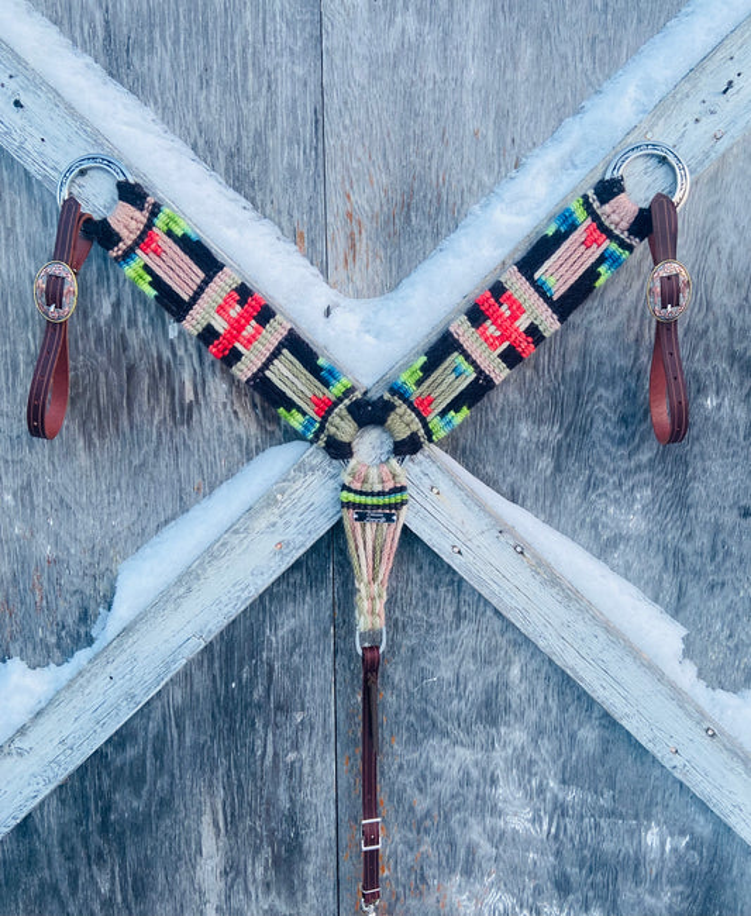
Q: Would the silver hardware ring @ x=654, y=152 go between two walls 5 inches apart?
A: yes
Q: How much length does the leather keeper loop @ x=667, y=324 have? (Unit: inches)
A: I make the leather keeper loop @ x=667, y=324 about 9.8 inches.
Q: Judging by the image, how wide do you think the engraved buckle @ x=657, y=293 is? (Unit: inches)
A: Somewhere near 1.7 inches.
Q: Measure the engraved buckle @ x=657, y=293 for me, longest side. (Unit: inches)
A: Roughly 2.5 inches.
